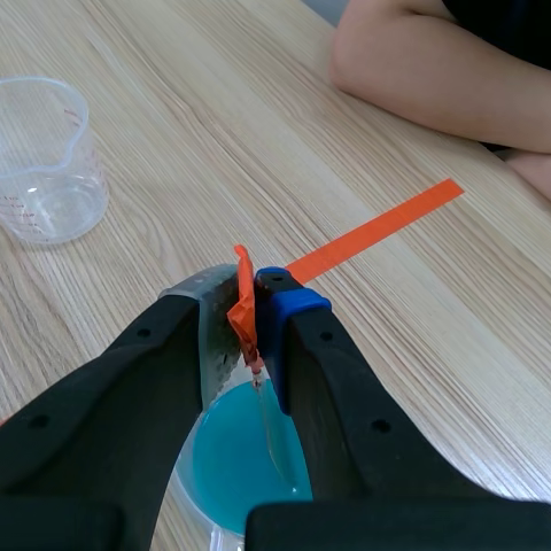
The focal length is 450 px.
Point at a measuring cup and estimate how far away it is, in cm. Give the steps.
Location: (15, 140)
Edge pixels: (10, 230), (28, 77)
Size in pixels = √((28 − 10)² + (230 − 77)²) = 154 px
Real size ≈ 10.4 cm
Depth = focal length × real size ÷ size in pixels = 450 × 10.4 ÷ 154 = 30.4 cm
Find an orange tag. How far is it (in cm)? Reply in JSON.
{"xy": [242, 320], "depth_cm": 11.0}
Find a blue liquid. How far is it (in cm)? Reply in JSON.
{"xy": [237, 479], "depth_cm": 24.2}
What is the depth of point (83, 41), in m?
0.471
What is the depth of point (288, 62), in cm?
48.1
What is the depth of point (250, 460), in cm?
24.9
